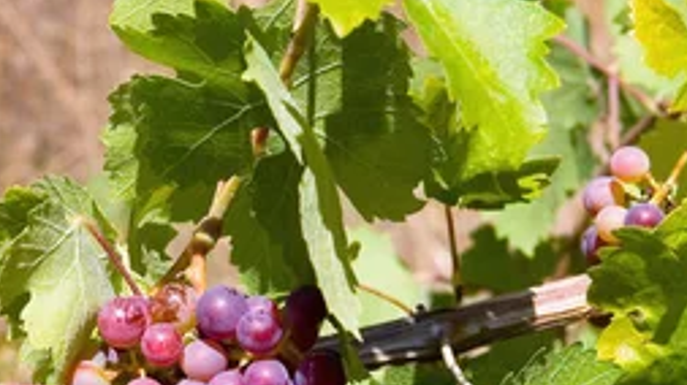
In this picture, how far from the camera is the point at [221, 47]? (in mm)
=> 772
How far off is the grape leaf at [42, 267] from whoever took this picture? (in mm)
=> 791
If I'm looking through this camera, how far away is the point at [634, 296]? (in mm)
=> 813
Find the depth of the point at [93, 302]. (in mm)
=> 797
